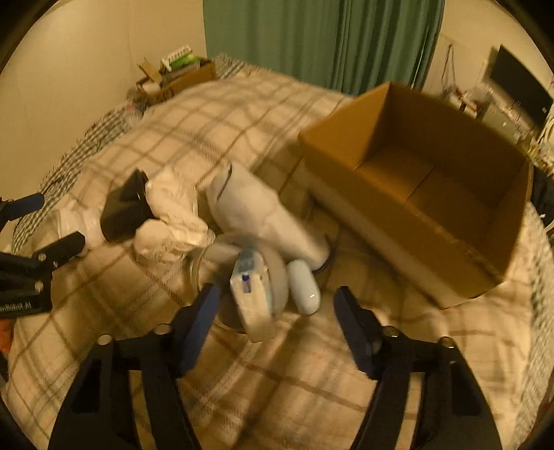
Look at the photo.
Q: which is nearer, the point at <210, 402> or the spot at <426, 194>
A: the point at <210, 402>
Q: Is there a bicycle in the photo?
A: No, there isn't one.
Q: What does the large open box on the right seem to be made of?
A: Brown cardboard
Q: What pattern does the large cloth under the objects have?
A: It has a plaid pattern of crossing lines on a beige background.
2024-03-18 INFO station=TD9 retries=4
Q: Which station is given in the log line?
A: TD9
